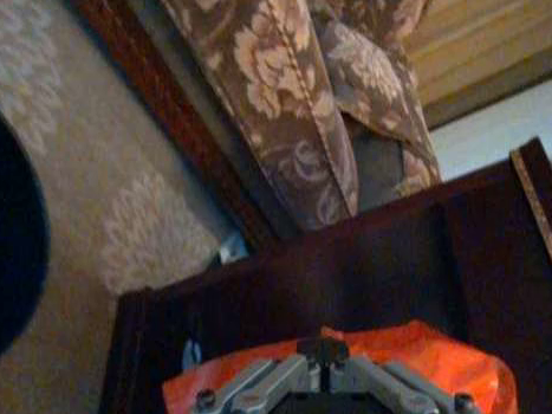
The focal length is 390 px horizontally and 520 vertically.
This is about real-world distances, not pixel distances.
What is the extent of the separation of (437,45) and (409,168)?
1.76 metres

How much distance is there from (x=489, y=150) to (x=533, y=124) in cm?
26.8

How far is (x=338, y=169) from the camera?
106.7 cm

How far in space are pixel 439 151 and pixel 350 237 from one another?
2.22 meters

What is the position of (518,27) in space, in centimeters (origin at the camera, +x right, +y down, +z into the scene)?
(167.8, -93.1, 256.9)

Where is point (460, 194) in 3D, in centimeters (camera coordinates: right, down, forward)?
(30.7, -1.6, 62.0)

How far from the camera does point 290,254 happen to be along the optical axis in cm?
70.9

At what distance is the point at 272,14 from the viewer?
759mm

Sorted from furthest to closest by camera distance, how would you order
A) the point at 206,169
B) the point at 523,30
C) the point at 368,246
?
the point at 523,30 > the point at 206,169 > the point at 368,246

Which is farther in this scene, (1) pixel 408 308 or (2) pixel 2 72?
(2) pixel 2 72

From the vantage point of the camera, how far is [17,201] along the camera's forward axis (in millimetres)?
426

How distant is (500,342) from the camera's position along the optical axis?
1.675 feet

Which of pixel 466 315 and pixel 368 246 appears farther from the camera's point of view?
pixel 368 246

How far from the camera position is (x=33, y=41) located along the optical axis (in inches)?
30.36

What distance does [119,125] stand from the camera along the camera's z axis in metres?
0.94

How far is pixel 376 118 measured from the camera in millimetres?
1260

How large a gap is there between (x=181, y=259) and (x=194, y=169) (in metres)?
0.23

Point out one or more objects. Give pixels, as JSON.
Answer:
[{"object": "garbage bag", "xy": [427, 356]}]
